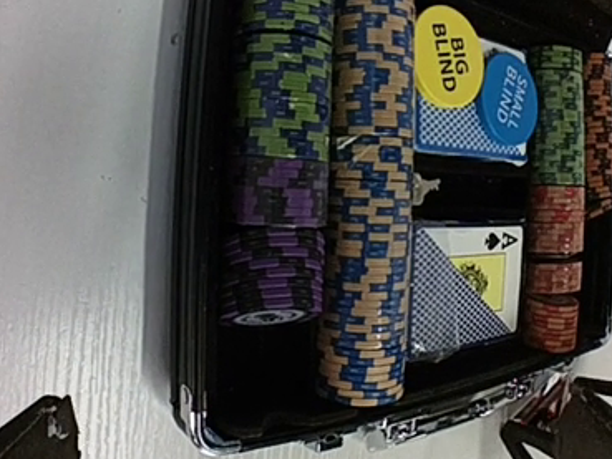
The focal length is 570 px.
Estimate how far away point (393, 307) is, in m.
0.216
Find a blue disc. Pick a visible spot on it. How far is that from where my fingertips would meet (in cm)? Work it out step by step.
Where the fingertips would meet: at (317, 438), depth ≈ 9.3 cm
Blue disc: at (506, 105), depth ≈ 28.4 cm
Ahead = object depth − fingertip depth = 28.4 − 9.3 = 19.1 cm
Right of the fingertips ≈ 9.8 cm
Down from the fingertips ≈ -7.4 cm
Straight-line distance = √(ahead² + right² + down²) = √(19.1² + 9.8² + (-7.4)²) = 22.7 cm
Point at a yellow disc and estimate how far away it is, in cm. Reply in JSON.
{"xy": [451, 65], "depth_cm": 26.1}
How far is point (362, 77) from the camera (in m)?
0.221
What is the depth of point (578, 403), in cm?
8.8
